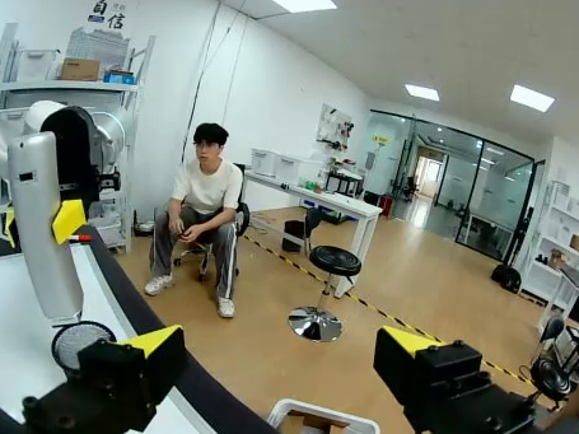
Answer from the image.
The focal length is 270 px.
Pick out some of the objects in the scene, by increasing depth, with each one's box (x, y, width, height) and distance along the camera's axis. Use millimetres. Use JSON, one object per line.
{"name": "cardboard box", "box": [60, 57, 41, 24], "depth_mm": 1205}
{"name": "black office chair", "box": [288, 207, 73, 135], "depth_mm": 1744}
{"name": "white desk", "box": [244, 171, 138, 127], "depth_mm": 1888}
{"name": "black office chair", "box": [173, 164, 78, 117], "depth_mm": 2098}
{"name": "white storage box", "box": [251, 149, 26, 28], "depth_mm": 2387}

